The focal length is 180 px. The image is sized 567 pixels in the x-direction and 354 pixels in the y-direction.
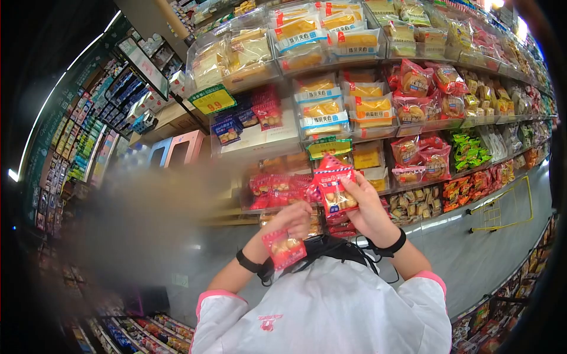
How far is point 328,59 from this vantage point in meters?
0.435

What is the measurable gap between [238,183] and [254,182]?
73mm

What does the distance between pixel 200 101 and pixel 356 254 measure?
63.8cm

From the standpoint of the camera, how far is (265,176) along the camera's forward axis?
2.448ft

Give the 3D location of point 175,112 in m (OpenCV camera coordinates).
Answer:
(-0.530, -0.265, 0.724)

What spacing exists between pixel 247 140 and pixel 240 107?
124 mm

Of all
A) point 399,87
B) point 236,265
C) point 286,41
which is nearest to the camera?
point 236,265

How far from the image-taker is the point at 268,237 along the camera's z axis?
329 millimetres

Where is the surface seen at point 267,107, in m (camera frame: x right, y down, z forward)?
(-0.060, -0.199, 0.577)

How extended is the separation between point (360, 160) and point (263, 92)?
425 mm

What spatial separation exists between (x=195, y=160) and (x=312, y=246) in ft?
1.822

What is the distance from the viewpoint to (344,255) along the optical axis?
402mm

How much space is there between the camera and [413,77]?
36.6 centimetres

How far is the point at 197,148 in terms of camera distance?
0.700 m

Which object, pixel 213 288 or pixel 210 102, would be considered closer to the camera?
pixel 213 288

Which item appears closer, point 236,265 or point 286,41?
point 236,265

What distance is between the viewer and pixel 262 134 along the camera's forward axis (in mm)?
607

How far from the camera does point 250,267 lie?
0.349 metres

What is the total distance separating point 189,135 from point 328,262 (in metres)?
0.744

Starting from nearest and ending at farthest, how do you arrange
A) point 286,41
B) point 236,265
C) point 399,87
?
point 236,265, point 286,41, point 399,87

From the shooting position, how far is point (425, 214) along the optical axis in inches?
25.49

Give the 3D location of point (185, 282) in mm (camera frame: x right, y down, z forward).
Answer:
(-1074, 1214, 1432)

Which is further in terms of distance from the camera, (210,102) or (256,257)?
(210,102)
